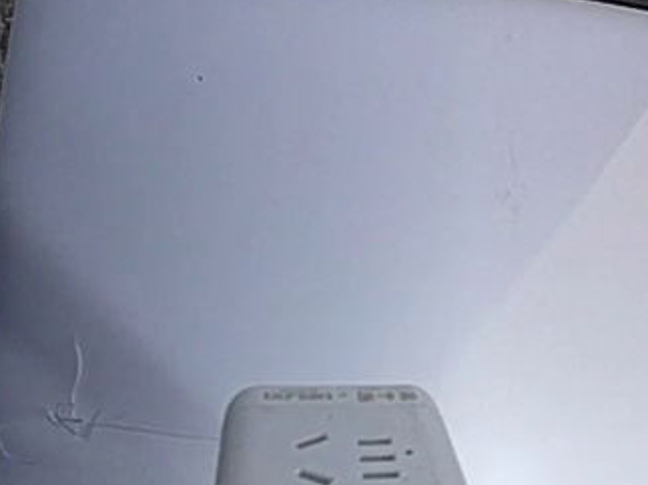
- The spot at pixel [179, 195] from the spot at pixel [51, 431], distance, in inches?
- 13.4in
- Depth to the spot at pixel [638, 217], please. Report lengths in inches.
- 32.8in
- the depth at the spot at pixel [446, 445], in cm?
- 15.7cm
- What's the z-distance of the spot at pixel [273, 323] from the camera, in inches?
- 31.9in
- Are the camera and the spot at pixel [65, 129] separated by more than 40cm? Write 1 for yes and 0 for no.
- 1
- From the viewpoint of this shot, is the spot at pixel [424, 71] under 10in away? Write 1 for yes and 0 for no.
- 0
